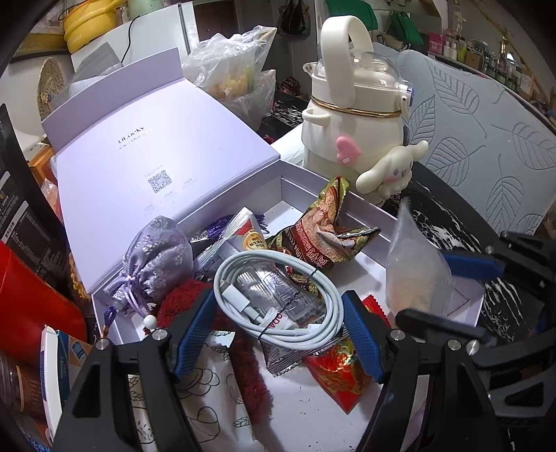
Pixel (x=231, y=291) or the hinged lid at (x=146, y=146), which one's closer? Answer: pixel (x=231, y=291)
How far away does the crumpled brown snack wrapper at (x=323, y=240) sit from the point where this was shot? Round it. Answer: approx. 14 cm
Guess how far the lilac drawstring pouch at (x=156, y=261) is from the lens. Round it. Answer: approx. 12 cm
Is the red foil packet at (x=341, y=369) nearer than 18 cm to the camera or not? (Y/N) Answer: Y
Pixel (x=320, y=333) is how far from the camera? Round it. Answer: approx. 10 cm
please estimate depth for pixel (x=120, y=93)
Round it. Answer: approx. 18 cm
